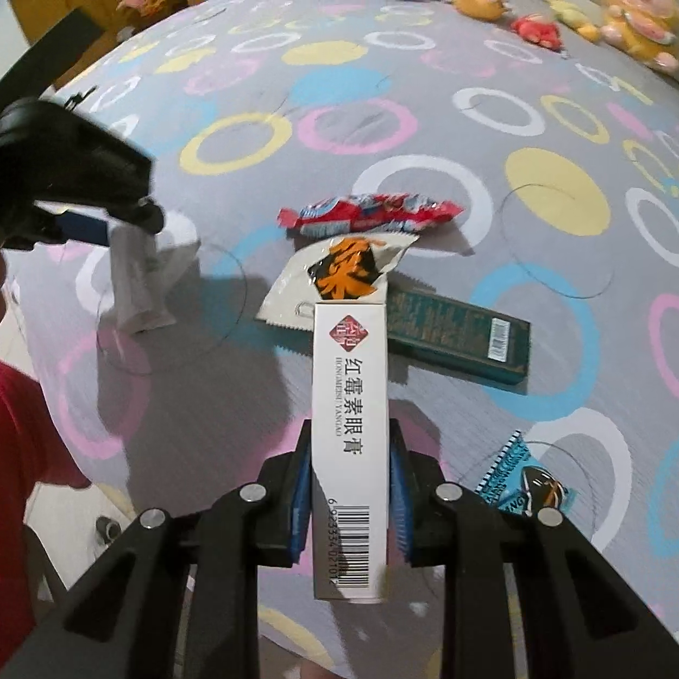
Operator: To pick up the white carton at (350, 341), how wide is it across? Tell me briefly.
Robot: To grasp the white carton at (350, 341), the gripper must open about 2.2 centimetres.
